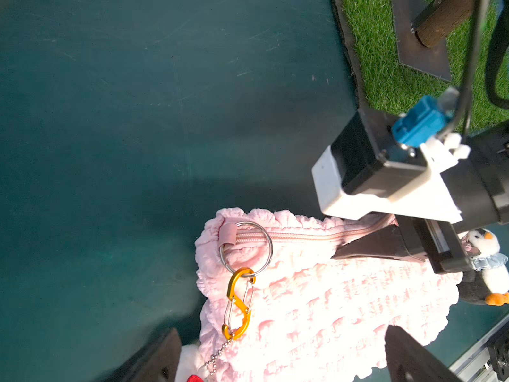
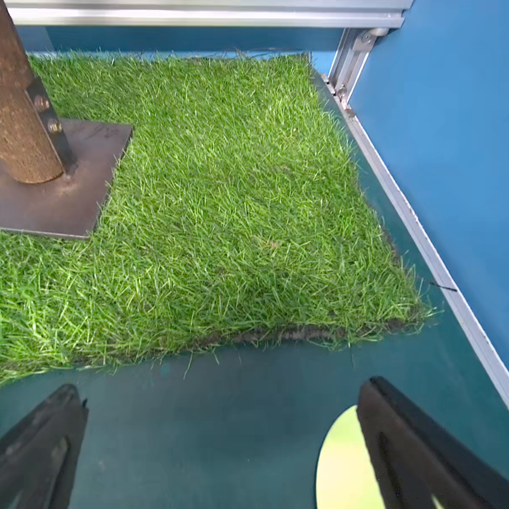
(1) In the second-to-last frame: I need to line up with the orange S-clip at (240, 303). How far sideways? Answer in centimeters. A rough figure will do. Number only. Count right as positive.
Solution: -3
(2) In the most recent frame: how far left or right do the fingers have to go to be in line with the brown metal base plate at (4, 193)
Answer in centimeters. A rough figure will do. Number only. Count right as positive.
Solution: -19
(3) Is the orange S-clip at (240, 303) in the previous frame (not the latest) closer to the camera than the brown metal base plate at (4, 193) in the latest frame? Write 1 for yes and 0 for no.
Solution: 1
